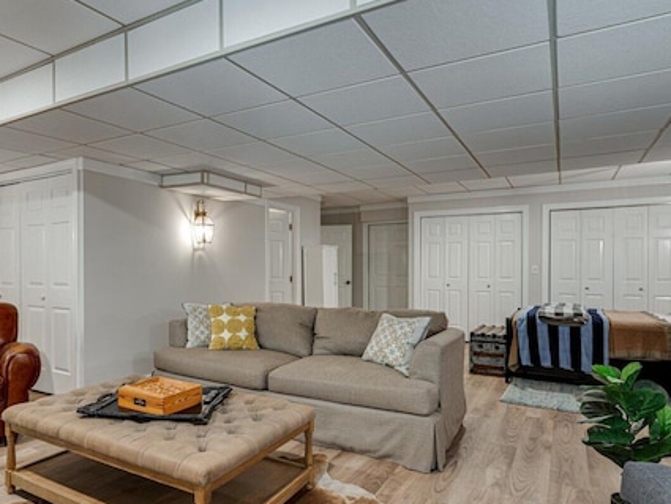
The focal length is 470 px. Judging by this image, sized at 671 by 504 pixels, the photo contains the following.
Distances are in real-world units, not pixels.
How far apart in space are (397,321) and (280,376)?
3.15 feet

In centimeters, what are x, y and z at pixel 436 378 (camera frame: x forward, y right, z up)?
(305, 63, -81)

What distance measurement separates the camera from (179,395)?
2329 millimetres

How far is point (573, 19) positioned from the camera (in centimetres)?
208

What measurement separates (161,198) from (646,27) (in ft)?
14.2

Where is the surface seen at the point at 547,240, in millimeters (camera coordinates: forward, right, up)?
(7014, 2948, 140)

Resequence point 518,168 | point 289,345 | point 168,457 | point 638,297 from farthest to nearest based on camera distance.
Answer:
point 638,297, point 518,168, point 289,345, point 168,457

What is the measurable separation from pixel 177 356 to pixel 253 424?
190cm

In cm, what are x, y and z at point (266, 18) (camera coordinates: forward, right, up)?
(206, -31, 100)

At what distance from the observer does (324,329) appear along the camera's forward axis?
157 inches

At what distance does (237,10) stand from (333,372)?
2.31 m

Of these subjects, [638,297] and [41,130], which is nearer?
[41,130]

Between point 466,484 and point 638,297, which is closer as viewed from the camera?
point 466,484

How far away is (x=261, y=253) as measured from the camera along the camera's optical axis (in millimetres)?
6594

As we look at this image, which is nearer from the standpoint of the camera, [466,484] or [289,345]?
[466,484]

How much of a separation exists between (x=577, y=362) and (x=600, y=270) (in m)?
2.30

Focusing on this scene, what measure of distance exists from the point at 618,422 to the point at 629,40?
5.50ft

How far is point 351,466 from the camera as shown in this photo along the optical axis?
2.90 m

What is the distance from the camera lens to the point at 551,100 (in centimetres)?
305

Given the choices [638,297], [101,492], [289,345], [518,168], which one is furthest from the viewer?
[638,297]

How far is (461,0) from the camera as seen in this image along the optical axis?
6.20ft

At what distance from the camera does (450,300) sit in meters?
7.55

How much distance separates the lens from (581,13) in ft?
6.65
